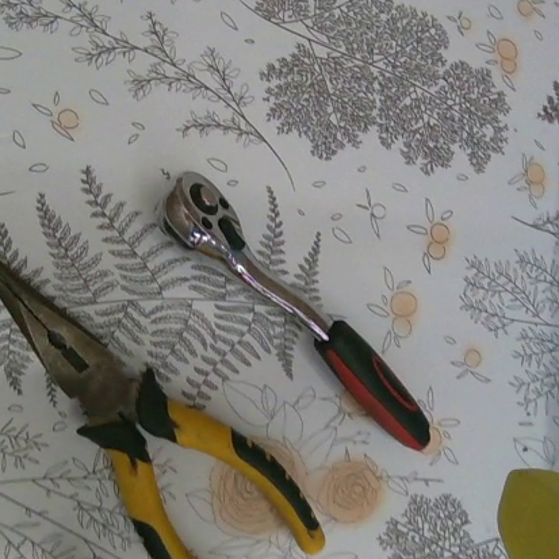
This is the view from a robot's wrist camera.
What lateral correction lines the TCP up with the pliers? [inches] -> 1.6 inches to the left
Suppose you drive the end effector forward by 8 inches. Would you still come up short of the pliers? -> Nope
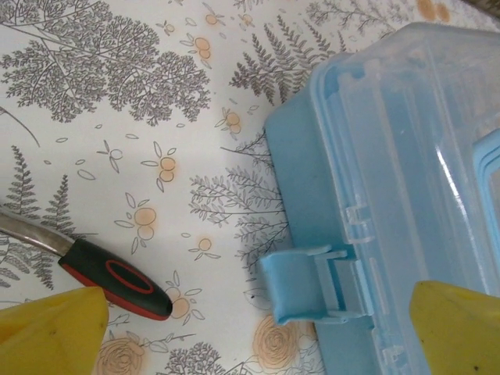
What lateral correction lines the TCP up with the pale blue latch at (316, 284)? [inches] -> 1.6 inches to the right
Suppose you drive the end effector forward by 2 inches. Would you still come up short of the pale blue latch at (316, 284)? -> Yep
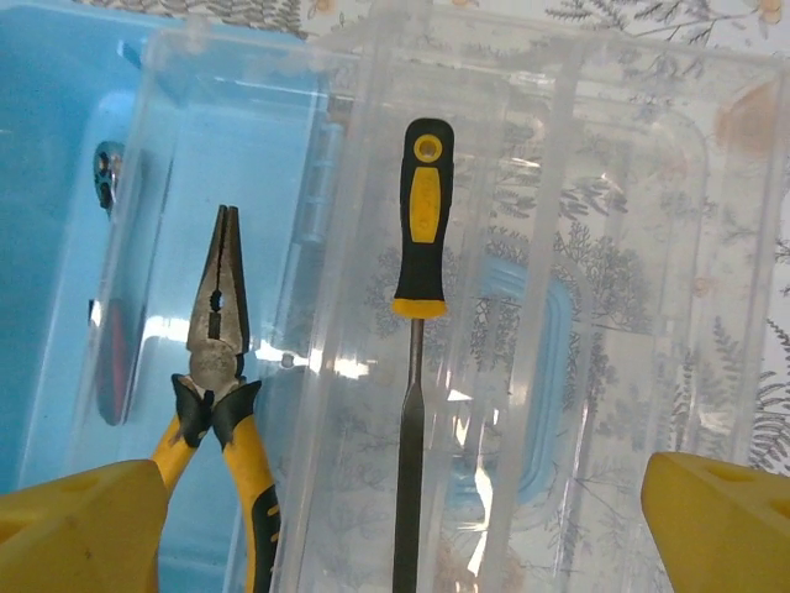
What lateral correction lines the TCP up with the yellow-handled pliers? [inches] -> 2.7 inches to the left
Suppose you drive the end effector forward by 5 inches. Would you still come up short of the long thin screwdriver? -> Nope
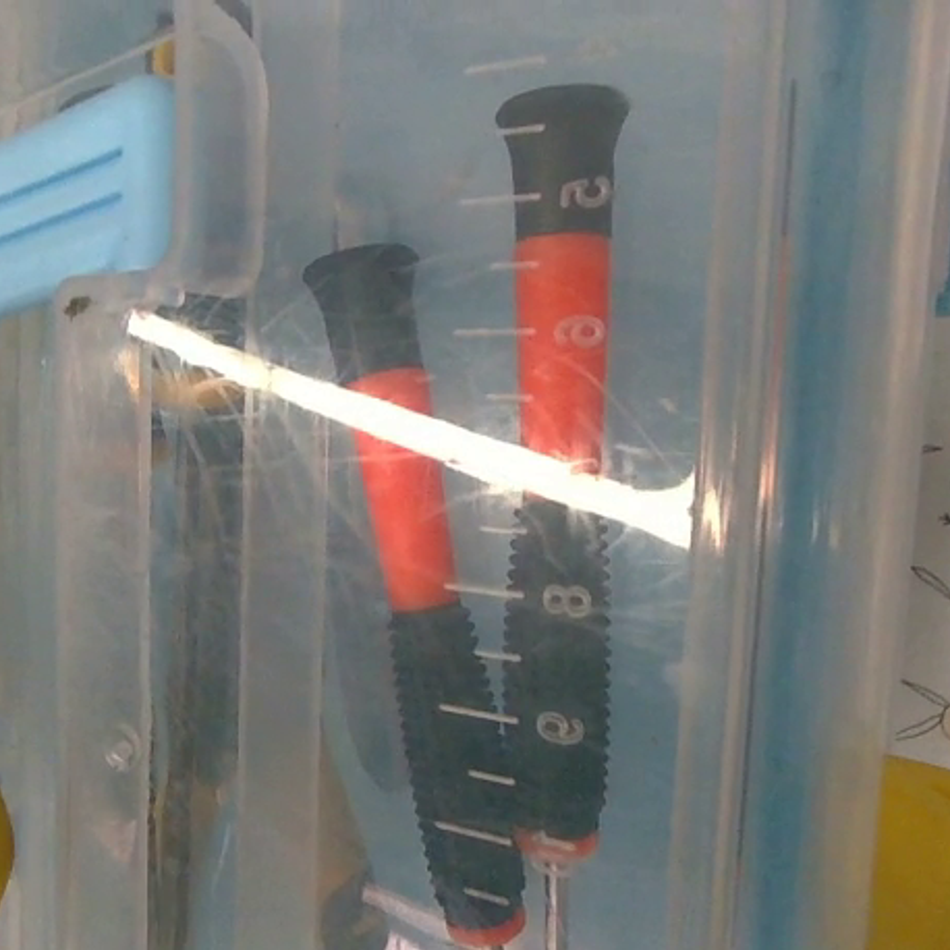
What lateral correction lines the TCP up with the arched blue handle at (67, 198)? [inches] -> 1.8 inches to the left
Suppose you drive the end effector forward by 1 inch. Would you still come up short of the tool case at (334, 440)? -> Yep
